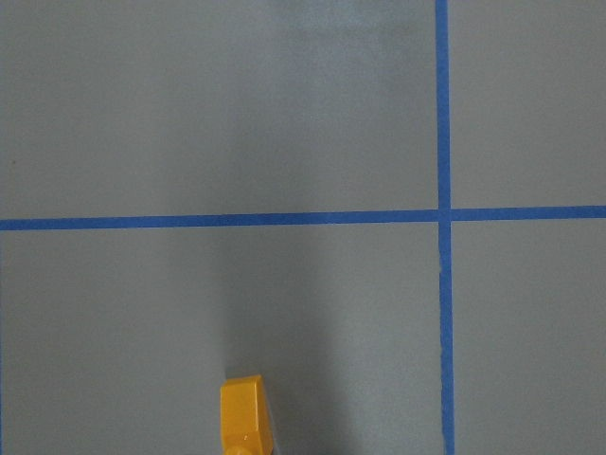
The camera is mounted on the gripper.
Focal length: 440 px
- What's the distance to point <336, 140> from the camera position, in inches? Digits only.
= 14.5
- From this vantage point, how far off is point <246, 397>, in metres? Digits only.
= 0.350
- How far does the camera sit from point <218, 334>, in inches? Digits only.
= 14.9
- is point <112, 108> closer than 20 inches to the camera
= Yes.
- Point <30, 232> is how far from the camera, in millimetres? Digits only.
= 394
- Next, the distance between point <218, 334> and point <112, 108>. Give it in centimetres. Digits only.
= 21.9
